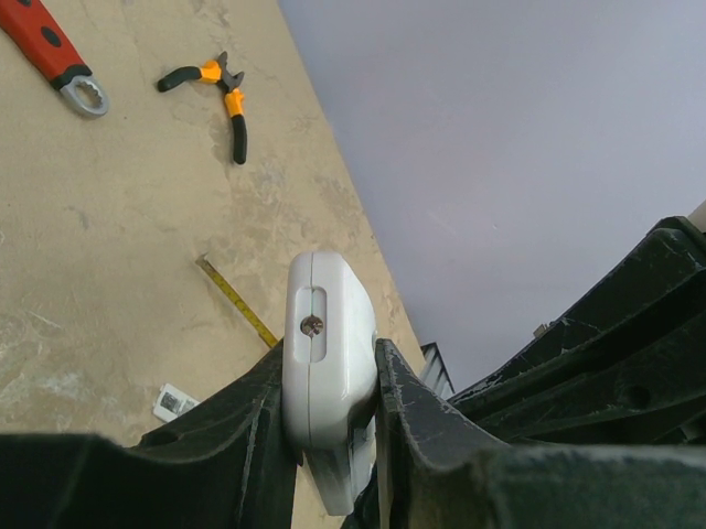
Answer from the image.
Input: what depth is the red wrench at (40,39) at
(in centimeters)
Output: Somewhere near 31.6 centimeters.
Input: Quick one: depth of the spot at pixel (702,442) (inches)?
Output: 6.6 inches, roughly.
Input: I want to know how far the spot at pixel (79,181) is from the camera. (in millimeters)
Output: Somewhere near 324 millimeters.
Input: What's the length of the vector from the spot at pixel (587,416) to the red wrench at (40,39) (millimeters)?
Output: Best guess: 383 millimeters.
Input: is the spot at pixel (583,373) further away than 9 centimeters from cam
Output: yes
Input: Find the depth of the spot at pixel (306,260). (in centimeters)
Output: Its depth is about 11.7 centimeters.
